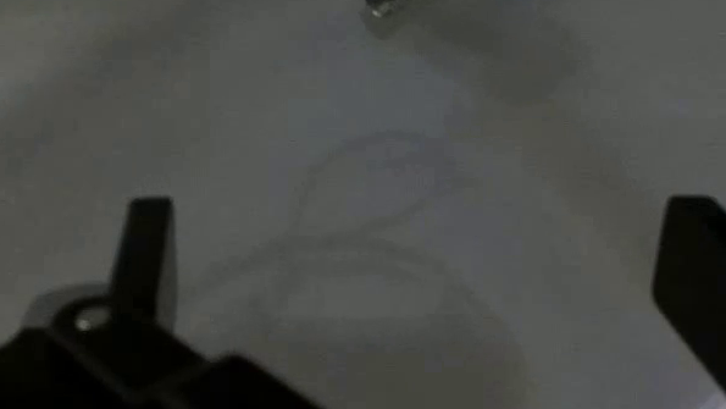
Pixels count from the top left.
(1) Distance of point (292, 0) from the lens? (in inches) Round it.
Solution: 19
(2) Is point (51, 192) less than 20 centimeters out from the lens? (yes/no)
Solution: no
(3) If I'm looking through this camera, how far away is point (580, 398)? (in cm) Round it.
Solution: 47
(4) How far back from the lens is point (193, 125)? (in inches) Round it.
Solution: 18
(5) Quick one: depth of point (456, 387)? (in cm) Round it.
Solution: 45
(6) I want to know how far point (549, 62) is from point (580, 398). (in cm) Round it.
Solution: 18
